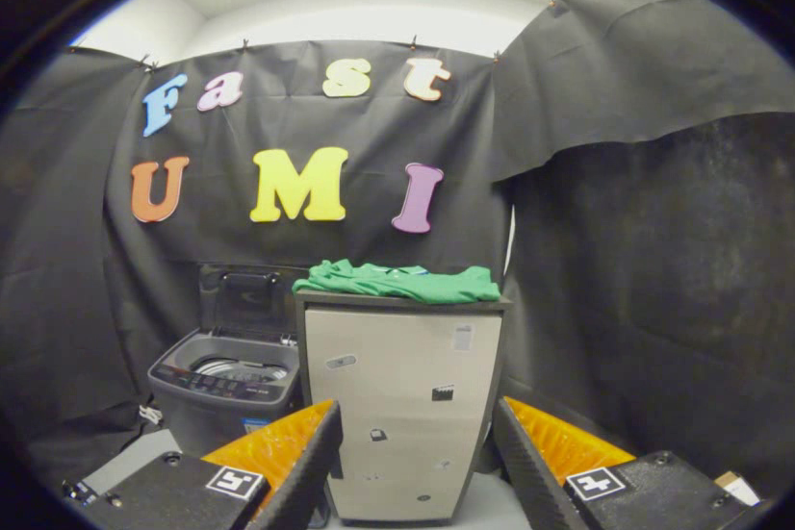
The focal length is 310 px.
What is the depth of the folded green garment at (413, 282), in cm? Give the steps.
True size ≈ 35.0 cm
Endpoints: (308, 277), (498, 287)
Apparent size = √((498 − 308)² + (287 − 277)²) = 190 px
Distance = focal length × true size ÷ apparent size = 310 × 35.0 ÷ 190 = 57.1 cm
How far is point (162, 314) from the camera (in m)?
0.987
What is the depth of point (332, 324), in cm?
52.0
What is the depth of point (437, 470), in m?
0.632
